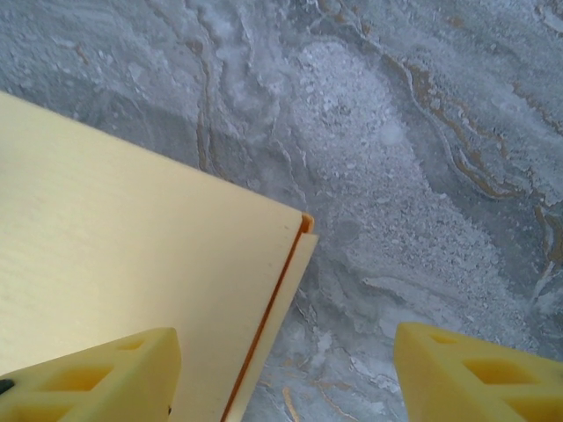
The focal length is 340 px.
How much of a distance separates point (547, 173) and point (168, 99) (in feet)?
0.64

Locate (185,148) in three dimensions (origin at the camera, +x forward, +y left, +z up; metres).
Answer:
(0.173, 0.049, 0.032)

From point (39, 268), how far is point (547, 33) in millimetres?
257

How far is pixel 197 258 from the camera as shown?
0.11 metres

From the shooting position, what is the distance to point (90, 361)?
0.237ft

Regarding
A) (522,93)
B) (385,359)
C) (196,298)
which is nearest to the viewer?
(196,298)

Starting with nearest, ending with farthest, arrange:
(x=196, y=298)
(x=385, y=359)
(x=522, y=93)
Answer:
(x=196, y=298) < (x=385, y=359) < (x=522, y=93)

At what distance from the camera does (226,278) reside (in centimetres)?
11.2

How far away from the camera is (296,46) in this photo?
0.597 ft

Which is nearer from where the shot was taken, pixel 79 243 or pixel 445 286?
pixel 79 243

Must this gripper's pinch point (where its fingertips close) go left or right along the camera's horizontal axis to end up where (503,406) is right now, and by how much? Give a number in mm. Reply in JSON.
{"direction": "right", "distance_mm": 35}

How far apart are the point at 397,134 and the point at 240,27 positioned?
101 millimetres

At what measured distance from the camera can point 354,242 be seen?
0.16 m

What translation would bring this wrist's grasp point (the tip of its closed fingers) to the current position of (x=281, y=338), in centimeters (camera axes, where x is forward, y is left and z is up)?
(6.4, 0.1, -2.3)

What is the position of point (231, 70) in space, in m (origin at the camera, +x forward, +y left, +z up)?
(0.180, 0.027, 0.074)

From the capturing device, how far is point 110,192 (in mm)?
117

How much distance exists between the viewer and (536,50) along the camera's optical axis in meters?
0.18

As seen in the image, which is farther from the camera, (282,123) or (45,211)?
(282,123)

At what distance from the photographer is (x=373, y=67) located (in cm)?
17.9

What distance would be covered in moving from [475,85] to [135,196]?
0.17 meters

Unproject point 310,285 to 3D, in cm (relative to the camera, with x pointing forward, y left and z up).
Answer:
(16.1, -1.3, -3.5)

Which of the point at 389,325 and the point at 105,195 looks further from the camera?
the point at 389,325

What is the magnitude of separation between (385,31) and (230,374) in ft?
0.59

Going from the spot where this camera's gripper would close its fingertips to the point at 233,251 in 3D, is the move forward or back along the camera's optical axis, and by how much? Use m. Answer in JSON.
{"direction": "forward", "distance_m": 0.022}

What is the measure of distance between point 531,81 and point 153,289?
0.21 m

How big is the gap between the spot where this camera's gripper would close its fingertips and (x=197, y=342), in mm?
30

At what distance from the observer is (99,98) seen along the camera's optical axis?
0.18m
